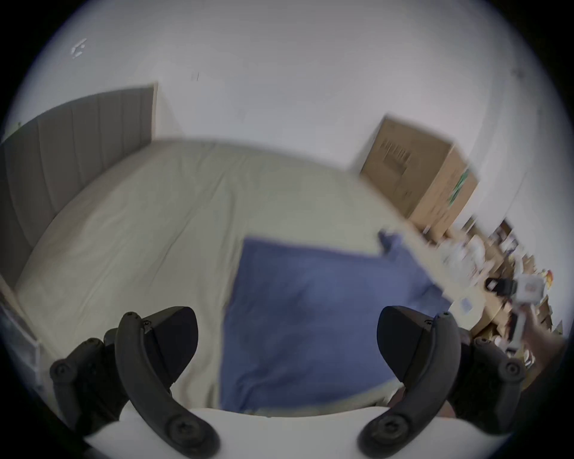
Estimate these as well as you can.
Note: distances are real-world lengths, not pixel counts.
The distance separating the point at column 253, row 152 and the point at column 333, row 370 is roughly 0.93 metres.
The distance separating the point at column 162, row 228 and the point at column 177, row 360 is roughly 0.37 metres.
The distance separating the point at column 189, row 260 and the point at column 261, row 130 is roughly 0.92 metres.
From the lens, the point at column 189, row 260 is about 0.29 metres away.
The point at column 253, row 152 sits 0.84 metres from the camera.
